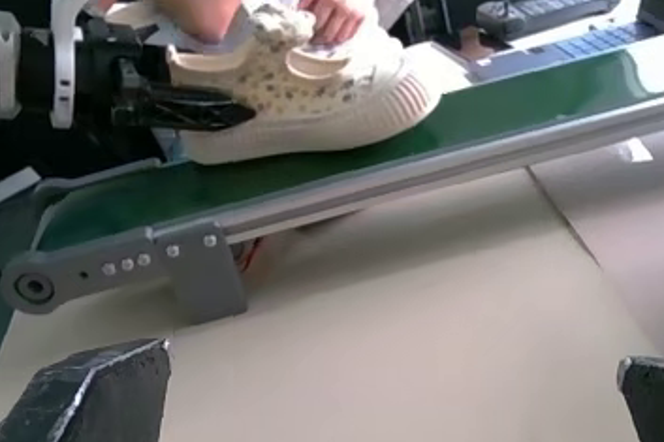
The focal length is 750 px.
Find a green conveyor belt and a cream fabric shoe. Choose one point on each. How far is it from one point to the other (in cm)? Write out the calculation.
Green conveyor belt: at (518, 100), depth ≈ 45.6 cm
Cream fabric shoe: at (322, 100), depth ≈ 45.2 cm
Difference across the image ≈ 11.9 cm
Depth difference = 45.6 − 45.2 = 0.4 cm
Straight-line distance = √(difference across the image² + depth difference²) = √(11.9² + 0.4²) = 11.9 cm
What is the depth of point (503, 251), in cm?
46.5
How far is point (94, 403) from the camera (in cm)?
7.4
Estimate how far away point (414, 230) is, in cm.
50.3
